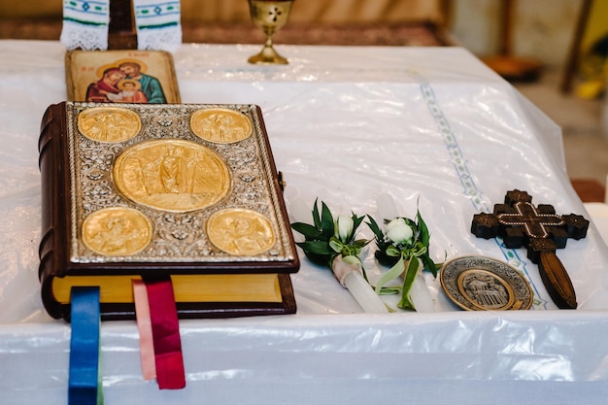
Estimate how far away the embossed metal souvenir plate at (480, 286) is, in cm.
117.3
